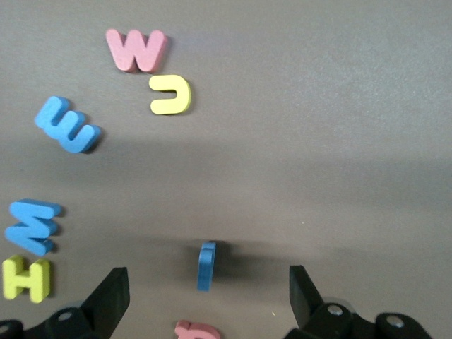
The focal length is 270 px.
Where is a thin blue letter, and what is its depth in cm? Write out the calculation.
Location: (207, 264)
Edges: (202, 291), (209, 241)
Apparent span = sqrt((209 - 202)^2 + (291 - 241)^2) = 50 px
Actual span ≈ 3.2 cm
Depth = focal length * actual span / apparent span = 270 * 3.2 / 50 = 17.3 cm
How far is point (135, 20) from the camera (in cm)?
17.1
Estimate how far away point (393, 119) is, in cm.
17.0
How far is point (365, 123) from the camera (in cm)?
17.2
